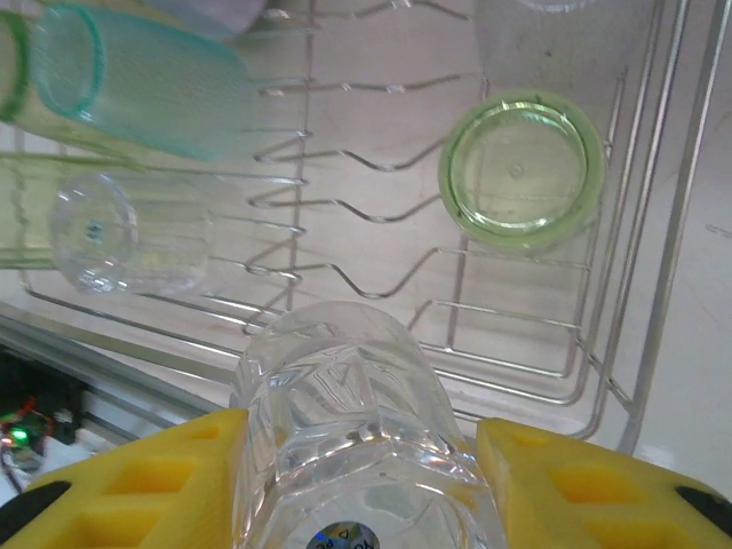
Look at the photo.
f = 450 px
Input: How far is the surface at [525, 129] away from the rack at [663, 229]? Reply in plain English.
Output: Somewhere around 4.9 inches.
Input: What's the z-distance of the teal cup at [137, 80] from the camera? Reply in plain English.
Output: Close to 8.9 inches.
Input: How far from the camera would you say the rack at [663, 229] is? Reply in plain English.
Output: Looks like 8.9 inches.
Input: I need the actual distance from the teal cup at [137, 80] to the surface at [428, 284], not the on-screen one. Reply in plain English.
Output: They're about 7.7 inches apart.
